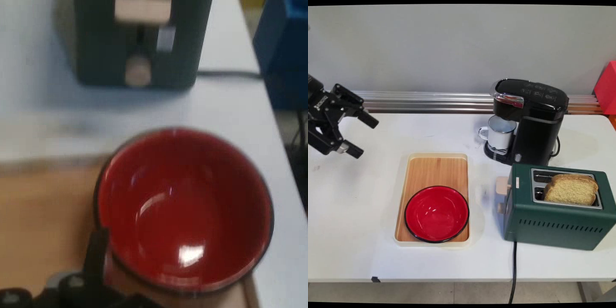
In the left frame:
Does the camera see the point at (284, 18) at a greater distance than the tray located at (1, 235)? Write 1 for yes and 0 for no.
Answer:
1
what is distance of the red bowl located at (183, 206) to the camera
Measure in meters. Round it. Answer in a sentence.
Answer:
The camera is separated from the red bowl located at (183, 206) by 0.48 m.
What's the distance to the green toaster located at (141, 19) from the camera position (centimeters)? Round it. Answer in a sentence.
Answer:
The camera is separated from the green toaster located at (141, 19) by 43 cm.
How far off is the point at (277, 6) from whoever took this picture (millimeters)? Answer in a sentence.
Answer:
The camera is separated from the point at (277, 6) by 1091 mm.
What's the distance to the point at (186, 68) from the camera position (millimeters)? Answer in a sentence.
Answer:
The depth of the point at (186, 68) is 539 mm.
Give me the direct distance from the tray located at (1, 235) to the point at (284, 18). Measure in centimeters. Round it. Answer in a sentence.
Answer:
Measured point to point, the tray located at (1, 235) and the point at (284, 18) are 80 cm apart.
